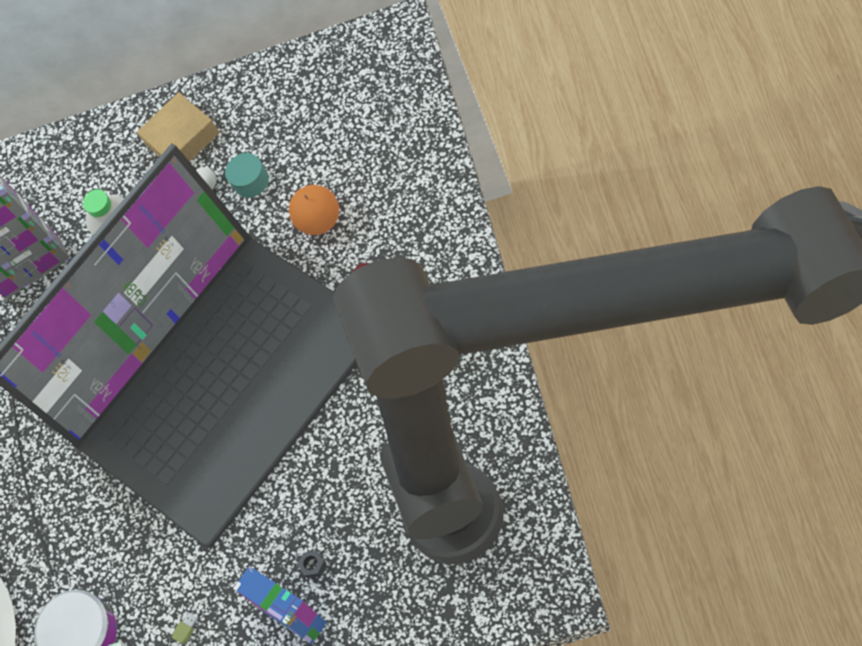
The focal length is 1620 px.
(1) What is the distance between the camera and the nut located at column 307, row 559 in m?
Solution: 1.76
(2) Distance between the laptop located at column 180, row 352 and the box located at column 280, row 605 please
[m]
Solution: 0.38
(3) Need depth of the point at column 448, row 181 from the camera. [m]
Solution: 1.92
(4) How far back from the lens is the point at column 225, row 450 in m?
Solution: 1.83
(5) Estimate the true distance between the point at column 448, row 181 and the nut located at column 307, row 559. [m]
Solution: 0.48
(6) Tell me how far into the scene the box located at column 280, row 605 sits, measured from the camera. [m]
Solution: 1.66
(7) What's the distance to the cylinder located at column 247, row 175 from the camera position in m?
Solution: 1.96
(8) Which is further off, the laptop located at column 180, row 352 or the point at column 860, row 522?
Solution: point at column 860, row 522
